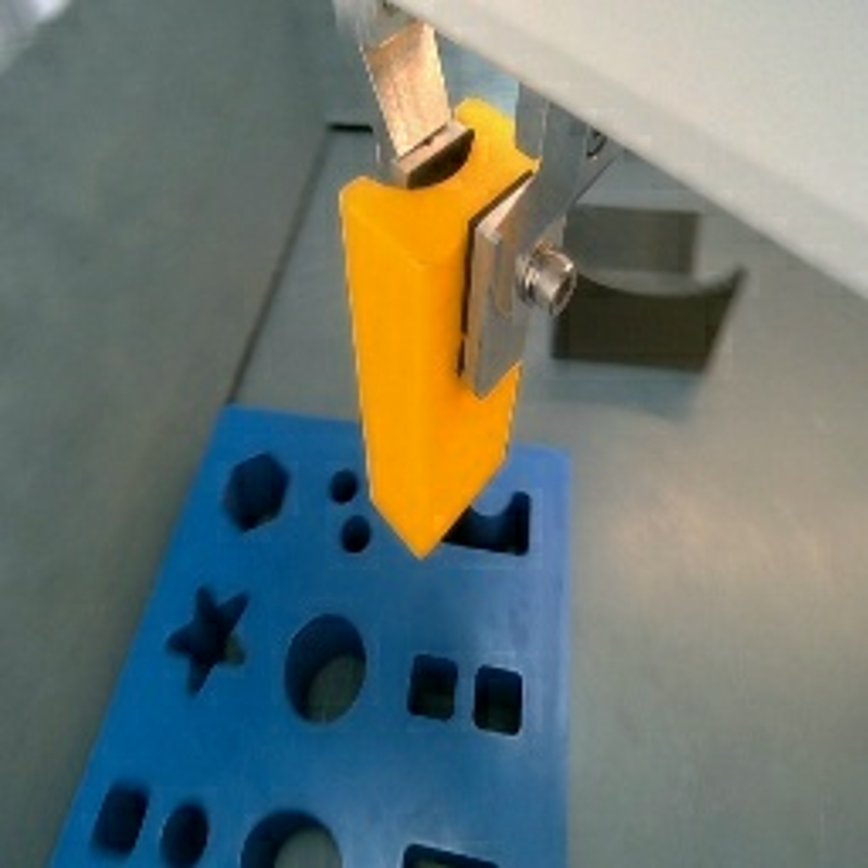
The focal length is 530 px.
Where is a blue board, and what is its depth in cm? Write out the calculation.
Position in the image: (293, 666)
Endpoints: (137, 637), (564, 637)
Span in the image = 564 - 137 = 427 px
Physical span: about 22.8 cm
Depth = focal length * physical span / span in the image = 530 * 22.8 / 427 = 28.3 cm
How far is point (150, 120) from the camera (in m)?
0.405
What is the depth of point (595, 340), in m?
0.403
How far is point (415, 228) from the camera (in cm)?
11.8
